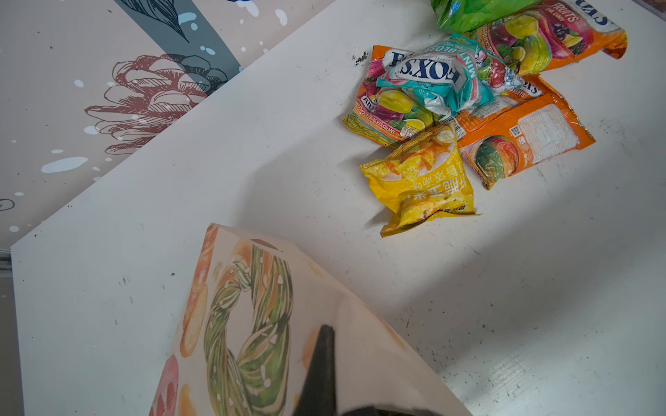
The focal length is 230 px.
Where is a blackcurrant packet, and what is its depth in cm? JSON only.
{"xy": [385, 112], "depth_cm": 32.8}
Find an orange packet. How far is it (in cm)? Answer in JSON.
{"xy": [522, 140], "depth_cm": 27.9}
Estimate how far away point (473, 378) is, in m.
0.27
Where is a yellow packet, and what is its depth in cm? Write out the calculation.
Location: (421, 184)
Edge pixels: (405, 142), (429, 220)
Span in the image = sqrt((429 - 405)**2 + (220 - 142)**2) = 82 px
Actual span ~ 9.8 cm
Depth = focal length * actual span / span in the image = 230 * 9.8 / 82 = 27.5 cm
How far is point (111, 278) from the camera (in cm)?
40.9
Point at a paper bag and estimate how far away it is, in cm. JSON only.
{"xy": [252, 324], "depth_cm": 15.4}
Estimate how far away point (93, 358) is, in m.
0.38
